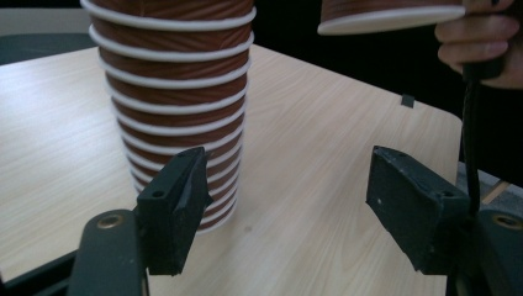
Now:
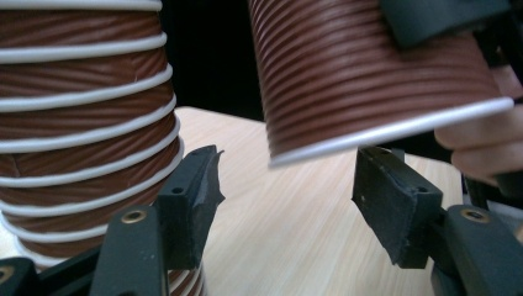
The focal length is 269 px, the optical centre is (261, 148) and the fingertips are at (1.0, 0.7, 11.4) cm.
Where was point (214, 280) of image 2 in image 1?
[243, 171]
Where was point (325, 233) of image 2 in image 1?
[336, 153]
